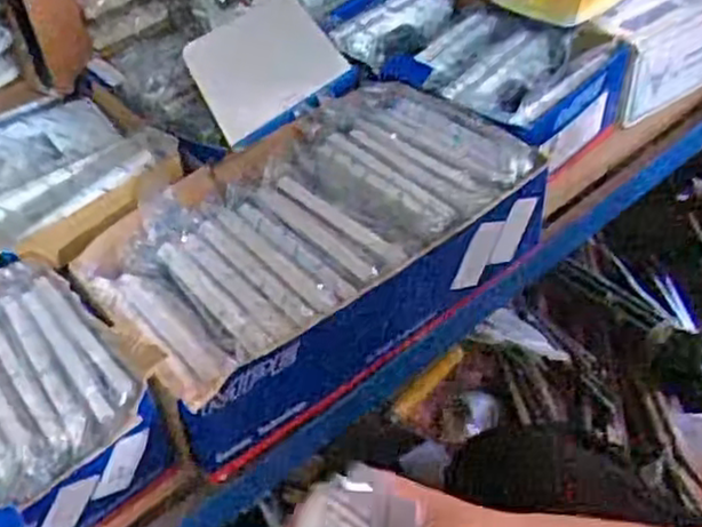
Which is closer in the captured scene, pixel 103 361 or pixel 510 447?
pixel 103 361

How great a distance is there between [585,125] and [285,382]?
0.333m

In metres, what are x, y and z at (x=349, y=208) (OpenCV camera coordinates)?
(-0.001, -0.037, 0.548)

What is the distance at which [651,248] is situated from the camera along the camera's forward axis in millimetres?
1330

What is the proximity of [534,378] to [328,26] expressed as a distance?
2.024ft

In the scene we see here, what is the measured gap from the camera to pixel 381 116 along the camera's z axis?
0.606m

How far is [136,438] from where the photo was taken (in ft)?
1.419

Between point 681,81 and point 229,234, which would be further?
point 681,81

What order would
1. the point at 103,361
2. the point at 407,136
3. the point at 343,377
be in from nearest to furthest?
1. the point at 103,361
2. the point at 343,377
3. the point at 407,136

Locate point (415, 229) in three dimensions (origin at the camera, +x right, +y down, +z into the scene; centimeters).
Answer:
(4.0, -2.1, 51.6)

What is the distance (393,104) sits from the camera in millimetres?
609

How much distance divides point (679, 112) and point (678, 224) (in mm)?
636

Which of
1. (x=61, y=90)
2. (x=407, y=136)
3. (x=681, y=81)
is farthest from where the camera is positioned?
(x=681, y=81)

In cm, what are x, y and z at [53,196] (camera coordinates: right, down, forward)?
(-19.9, -4.5, 54.2)

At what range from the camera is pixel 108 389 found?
437 millimetres

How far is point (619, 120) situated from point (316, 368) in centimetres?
36.7

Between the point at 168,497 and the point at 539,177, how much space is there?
31.0cm

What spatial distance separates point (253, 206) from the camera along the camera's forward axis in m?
0.557

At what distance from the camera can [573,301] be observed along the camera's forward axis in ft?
3.851

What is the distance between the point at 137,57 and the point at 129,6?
0.043 metres

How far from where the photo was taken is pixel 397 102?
24.03 inches

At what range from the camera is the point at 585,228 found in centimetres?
64.7

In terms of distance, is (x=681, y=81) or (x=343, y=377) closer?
(x=343, y=377)
